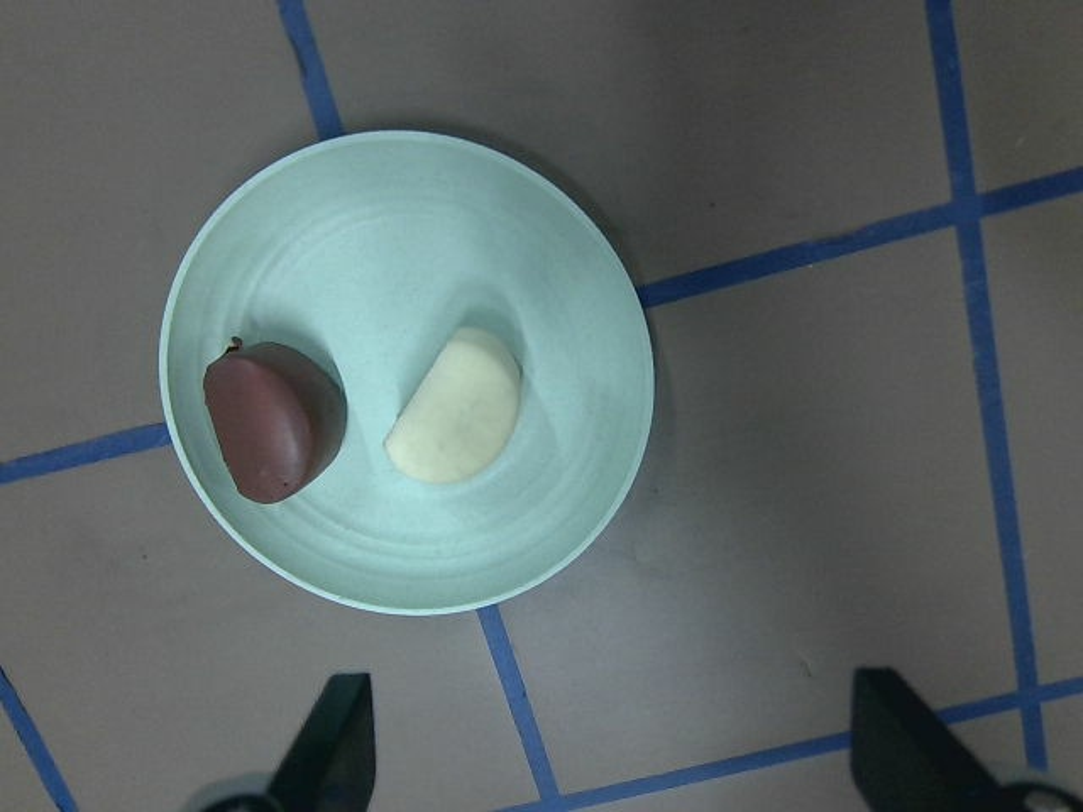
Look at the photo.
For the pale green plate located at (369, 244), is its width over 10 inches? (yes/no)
no

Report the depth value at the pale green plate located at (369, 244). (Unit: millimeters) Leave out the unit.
323

